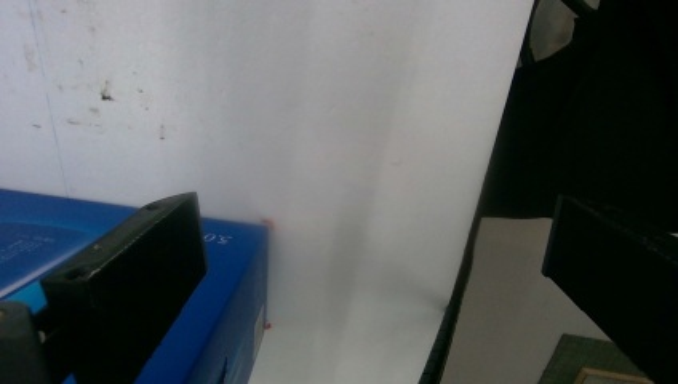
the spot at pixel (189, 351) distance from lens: 14.4 centimetres.
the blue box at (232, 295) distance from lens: 18.0 centimetres.
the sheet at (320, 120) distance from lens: 22.2 centimetres.
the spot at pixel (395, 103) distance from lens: 21.6 centimetres.
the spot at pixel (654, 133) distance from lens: 31.0 centimetres.
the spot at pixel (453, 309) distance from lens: 25.3 centimetres.
